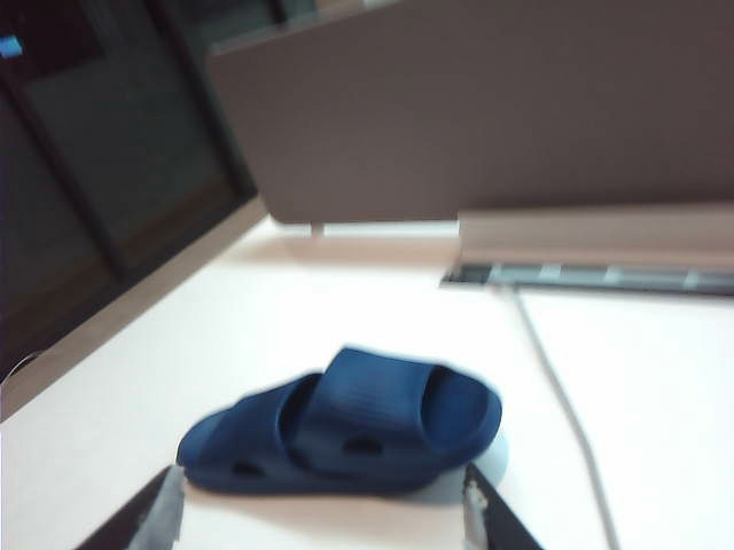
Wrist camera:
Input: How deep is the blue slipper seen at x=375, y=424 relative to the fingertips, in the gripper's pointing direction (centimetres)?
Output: 22.1 cm forward.
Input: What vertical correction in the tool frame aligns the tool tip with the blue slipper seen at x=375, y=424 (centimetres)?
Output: 22.9 cm down.
